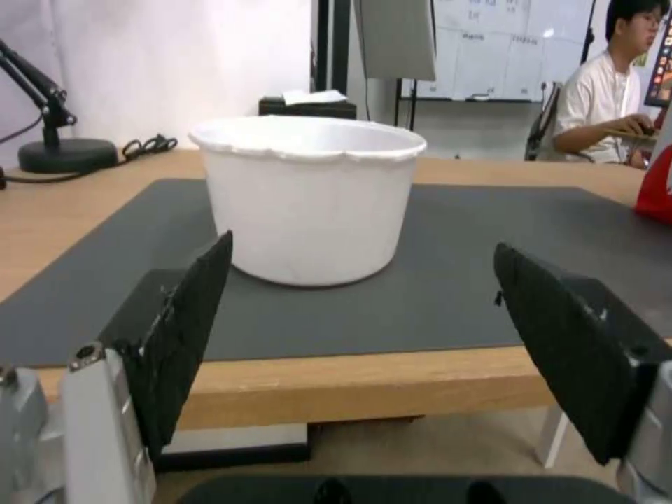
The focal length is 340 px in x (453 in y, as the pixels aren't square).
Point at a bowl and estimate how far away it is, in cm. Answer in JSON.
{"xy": [308, 197], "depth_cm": 27.0}
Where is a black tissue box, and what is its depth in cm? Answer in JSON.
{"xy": [304, 106], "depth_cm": 68.6}
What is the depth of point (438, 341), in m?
0.27
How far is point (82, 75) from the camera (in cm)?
73.3
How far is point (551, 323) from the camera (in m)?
0.10
